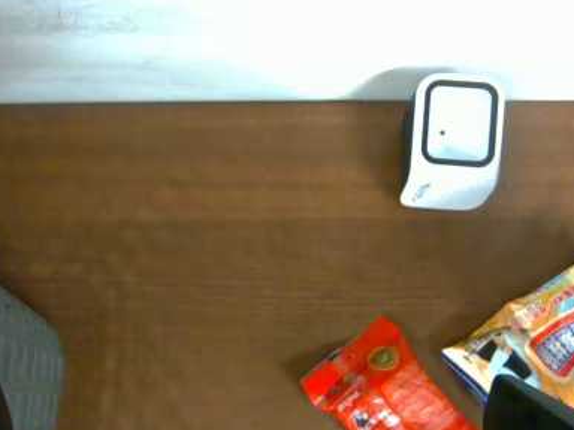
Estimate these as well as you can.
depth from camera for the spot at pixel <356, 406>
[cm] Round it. about 45 centimeters
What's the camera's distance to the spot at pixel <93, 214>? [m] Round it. about 0.54 meters
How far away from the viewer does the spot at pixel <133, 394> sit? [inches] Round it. about 18 inches
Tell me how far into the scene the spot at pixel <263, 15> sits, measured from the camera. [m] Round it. about 0.48 meters
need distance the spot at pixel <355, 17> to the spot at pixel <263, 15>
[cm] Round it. about 9 centimeters
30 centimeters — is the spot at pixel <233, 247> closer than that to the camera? no
